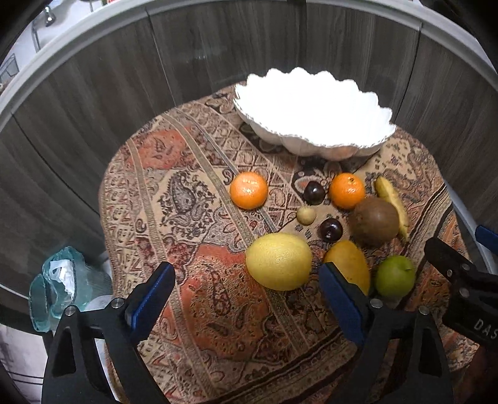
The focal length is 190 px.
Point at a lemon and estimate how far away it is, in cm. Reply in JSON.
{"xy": [279, 258], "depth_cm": 15.4}
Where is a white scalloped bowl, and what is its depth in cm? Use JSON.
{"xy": [317, 114], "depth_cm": 32.5}
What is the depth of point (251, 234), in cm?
21.8
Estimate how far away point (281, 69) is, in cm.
50.7
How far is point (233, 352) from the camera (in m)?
0.148
